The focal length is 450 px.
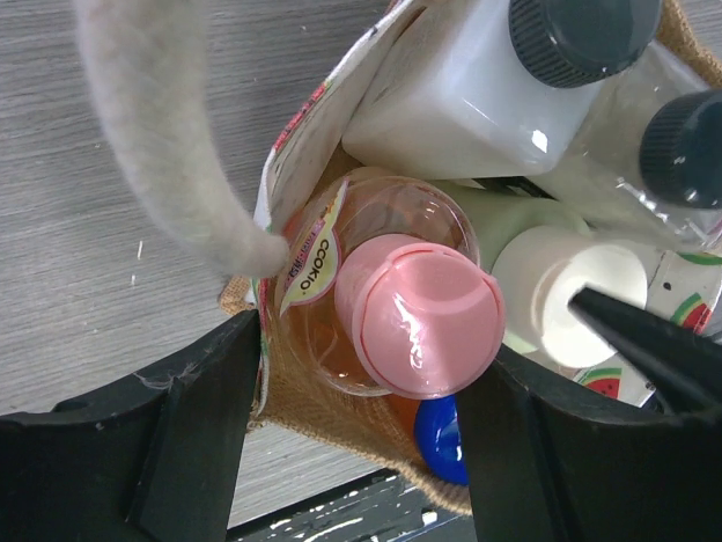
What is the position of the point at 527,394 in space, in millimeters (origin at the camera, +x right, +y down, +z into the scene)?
(30, 22, 82)

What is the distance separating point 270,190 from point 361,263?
5.4 cm

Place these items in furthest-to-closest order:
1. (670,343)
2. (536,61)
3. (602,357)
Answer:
(602,357)
(536,61)
(670,343)

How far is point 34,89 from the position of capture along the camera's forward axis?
0.716ft

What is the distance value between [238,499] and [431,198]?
0.891 ft

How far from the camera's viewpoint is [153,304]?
259 mm

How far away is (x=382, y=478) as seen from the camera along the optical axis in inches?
13.49

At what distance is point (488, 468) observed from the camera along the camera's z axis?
0.333 ft

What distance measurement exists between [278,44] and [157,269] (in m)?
0.14

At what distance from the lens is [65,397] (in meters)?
0.25

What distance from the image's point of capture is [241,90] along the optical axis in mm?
250

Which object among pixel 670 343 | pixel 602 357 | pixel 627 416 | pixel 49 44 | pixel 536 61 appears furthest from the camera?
pixel 49 44

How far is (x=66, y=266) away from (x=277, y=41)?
6.61 inches

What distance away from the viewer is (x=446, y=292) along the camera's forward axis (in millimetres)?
84

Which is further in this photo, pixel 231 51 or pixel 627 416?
pixel 231 51

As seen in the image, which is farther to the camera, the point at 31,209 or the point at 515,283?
the point at 31,209

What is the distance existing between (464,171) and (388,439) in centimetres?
10.7

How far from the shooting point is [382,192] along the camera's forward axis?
0.12 metres

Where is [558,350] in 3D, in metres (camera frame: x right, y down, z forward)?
(0.070, 0.028, 0.161)

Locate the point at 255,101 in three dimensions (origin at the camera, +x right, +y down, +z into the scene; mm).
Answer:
(-59, -95, 253)

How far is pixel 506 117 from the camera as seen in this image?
126mm

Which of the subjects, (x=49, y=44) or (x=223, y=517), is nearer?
(x=223, y=517)

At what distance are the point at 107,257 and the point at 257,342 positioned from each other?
0.15 m
